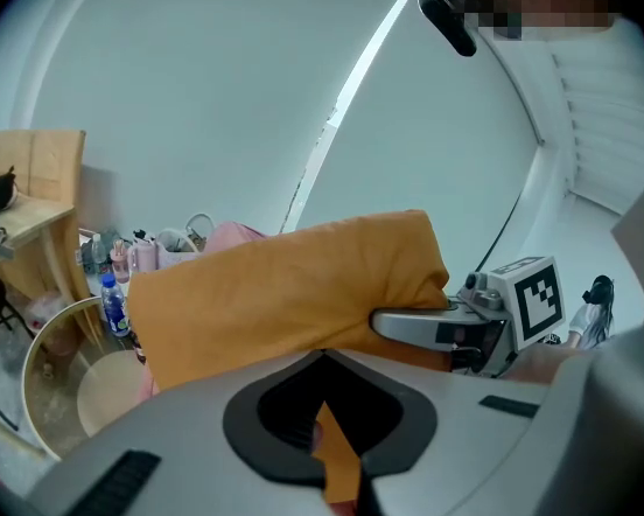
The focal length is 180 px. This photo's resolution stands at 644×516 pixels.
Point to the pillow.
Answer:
(282, 293)

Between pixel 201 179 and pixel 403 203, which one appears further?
pixel 403 203

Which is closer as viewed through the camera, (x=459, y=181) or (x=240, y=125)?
(x=240, y=125)

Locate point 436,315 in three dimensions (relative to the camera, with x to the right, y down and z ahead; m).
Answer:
(0.101, 0.050, 0.134)

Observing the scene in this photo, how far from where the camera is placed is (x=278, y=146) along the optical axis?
65.4 cm

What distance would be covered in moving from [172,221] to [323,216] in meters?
0.699

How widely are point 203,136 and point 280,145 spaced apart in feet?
1.032

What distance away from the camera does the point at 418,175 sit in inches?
29.67

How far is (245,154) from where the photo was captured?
63.3 cm

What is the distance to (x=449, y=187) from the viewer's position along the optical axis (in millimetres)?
799

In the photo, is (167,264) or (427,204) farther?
(427,204)

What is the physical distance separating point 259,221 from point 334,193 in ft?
1.192

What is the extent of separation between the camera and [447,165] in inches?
29.24

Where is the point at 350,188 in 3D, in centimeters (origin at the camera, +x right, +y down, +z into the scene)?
(12.4, -30.3, 73.8)

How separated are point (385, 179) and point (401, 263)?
729 mm

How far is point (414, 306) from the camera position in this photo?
154 mm

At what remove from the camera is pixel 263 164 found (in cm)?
67.3

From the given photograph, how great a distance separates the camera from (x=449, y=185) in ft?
2.601
